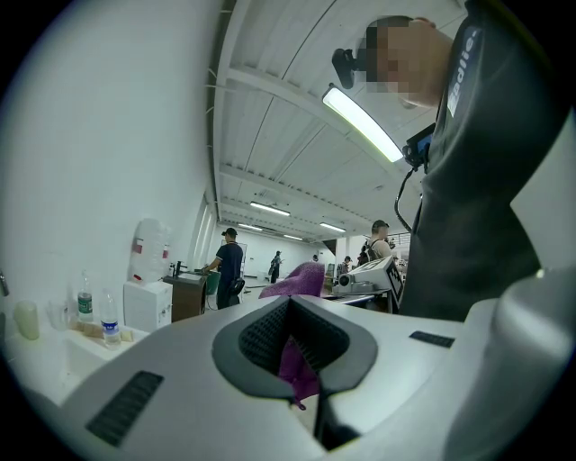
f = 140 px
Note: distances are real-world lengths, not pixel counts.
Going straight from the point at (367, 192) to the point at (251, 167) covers 2.6 meters.
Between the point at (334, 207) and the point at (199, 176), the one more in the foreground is the point at (199, 176).
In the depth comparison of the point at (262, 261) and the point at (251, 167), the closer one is the point at (251, 167).
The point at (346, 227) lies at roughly 4.7 meters from the camera.
